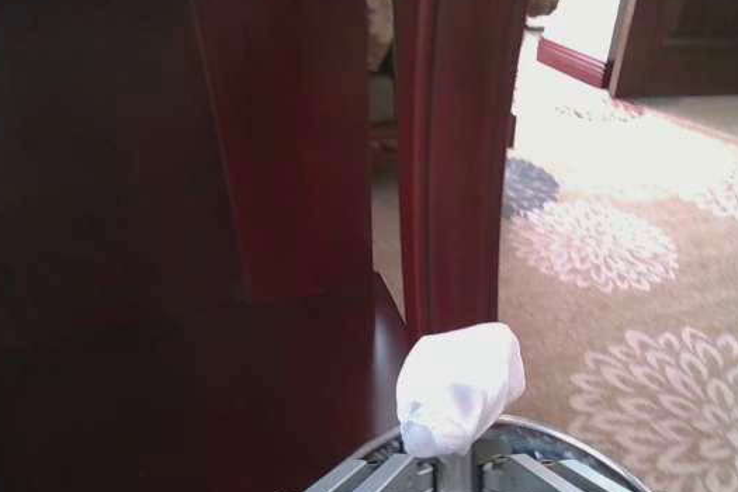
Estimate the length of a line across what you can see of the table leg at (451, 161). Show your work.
True size ≈ 7.0 cm
Endpoints: (398, 160), (505, 163)
Size in pixels = √((505 - 398)² + (163 - 160)²) = 107 px
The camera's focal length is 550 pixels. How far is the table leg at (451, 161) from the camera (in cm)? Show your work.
Depth = focal length × true size / size in pixels = 550 × 7.0 / 107 = 36.0 cm
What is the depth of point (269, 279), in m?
0.73
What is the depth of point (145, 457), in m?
0.55
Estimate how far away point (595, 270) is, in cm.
98.0
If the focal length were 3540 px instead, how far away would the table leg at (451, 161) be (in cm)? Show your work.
Depth = focal length × true size / size in pixels = 3540 × 7.0 / 107 = 231.6 cm
